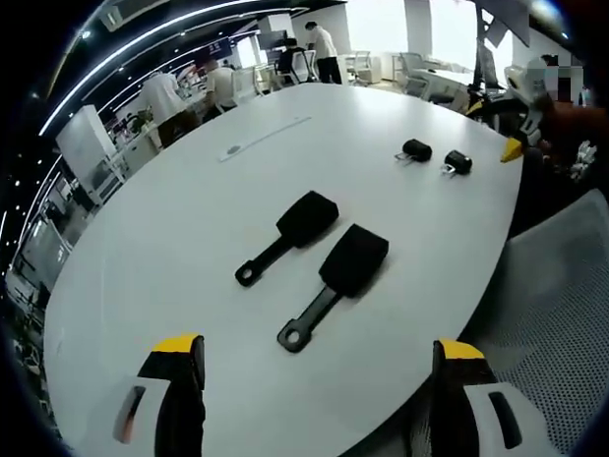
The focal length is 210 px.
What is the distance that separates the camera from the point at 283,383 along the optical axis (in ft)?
0.547

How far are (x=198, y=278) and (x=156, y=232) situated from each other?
0.649 ft

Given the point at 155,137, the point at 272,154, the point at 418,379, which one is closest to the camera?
the point at 418,379

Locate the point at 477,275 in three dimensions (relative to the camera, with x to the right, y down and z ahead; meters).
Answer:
(0.208, 0.054, 0.183)

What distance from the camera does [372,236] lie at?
216 mm

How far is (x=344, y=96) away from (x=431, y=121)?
314 millimetres

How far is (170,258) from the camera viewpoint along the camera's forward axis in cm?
30.6

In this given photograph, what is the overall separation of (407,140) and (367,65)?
13.026 ft

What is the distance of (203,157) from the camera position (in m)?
0.518

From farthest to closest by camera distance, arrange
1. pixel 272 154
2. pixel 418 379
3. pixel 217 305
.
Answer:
pixel 272 154, pixel 217 305, pixel 418 379

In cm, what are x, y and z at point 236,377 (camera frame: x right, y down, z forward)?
(-7.7, 16.1, 17.6)

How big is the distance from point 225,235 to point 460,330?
0.337 metres

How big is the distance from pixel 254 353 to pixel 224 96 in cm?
230.3

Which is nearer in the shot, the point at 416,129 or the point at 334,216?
the point at 334,216

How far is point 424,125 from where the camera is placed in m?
0.408

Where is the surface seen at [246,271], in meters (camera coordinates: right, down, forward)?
(-0.074, 0.054, 0.255)

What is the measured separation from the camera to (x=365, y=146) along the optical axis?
1.239 ft

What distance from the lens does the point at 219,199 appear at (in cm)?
36.9

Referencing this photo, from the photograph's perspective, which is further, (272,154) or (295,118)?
(295,118)

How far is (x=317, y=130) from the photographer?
0.459 metres

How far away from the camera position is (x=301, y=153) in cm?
40.1

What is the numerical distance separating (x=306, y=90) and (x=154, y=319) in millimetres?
897

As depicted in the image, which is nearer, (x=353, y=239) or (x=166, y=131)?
(x=353, y=239)
